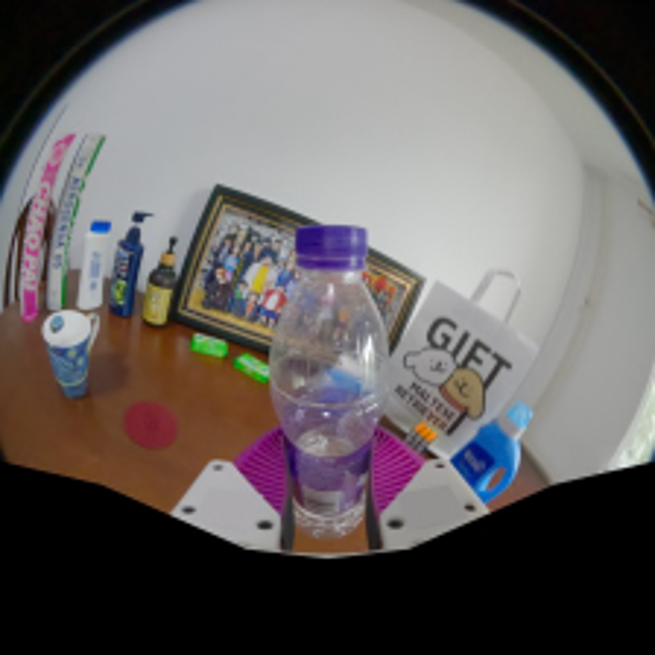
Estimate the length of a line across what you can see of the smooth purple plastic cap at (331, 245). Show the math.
Actual span: about 1.5 cm
Edges: (331, 226), (331, 267)
Span in the image = 267 - 226 = 41 px
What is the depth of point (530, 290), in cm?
92.9
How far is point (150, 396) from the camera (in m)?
0.327
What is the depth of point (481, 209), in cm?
71.5
